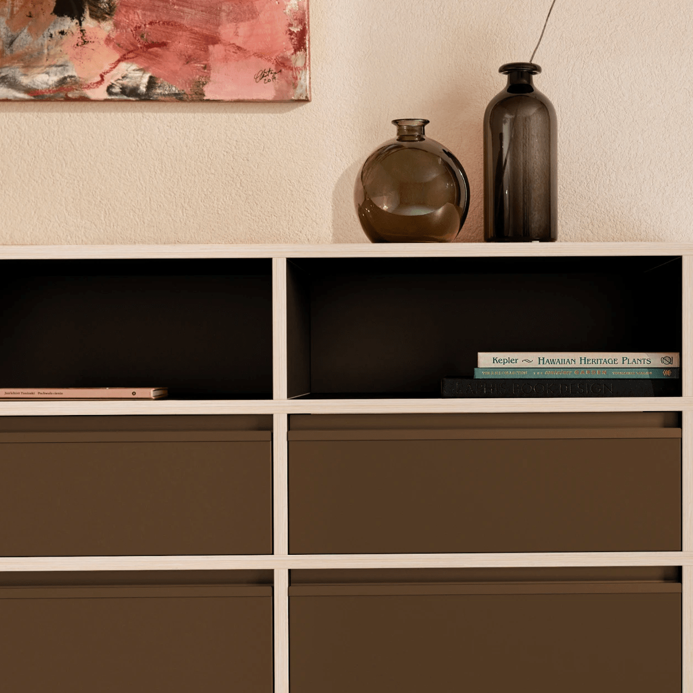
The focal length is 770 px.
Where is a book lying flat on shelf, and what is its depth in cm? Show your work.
Pixel: (558, 387)
Edge pixels: (441, 387), (680, 389)
Span in the image = √((680 - 441)² + (389 - 387)²) = 239 px
True span ≈ 28.8 cm
Distance = focal length × true span / span in the image = 770 × 28.8 / 239 = 92.8 cm
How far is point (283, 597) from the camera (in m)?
0.905
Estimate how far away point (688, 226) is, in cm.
111.1
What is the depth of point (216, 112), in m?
1.125
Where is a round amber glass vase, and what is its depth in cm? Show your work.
Pixel: (412, 189)
Edge pixels: (411, 119), (413, 241)
Span in the image = √((413 - 411)² + (241 - 119)²) = 122 px
True span ≈ 15.3 cm
Distance = focal length × true span / span in the image = 770 × 15.3 / 122 = 96.6 cm
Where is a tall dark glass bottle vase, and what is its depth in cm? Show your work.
Pixel: (518, 161)
Edge pixels: (518, 64), (518, 239)
Span in the image = 239 - 64 = 175 px
True span ≈ 22.9 cm
Distance = focal length × true span / span in the image = 770 × 22.9 / 175 = 100.8 cm
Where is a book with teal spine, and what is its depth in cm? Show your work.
Pixel: (577, 374)
Edge pixels: (475, 374), (677, 374)
Span in the image = 677 - 475 = 202 px
True span ≈ 24.5 cm
Distance = focal length × true span / span in the image = 770 × 24.5 / 202 = 93.4 cm
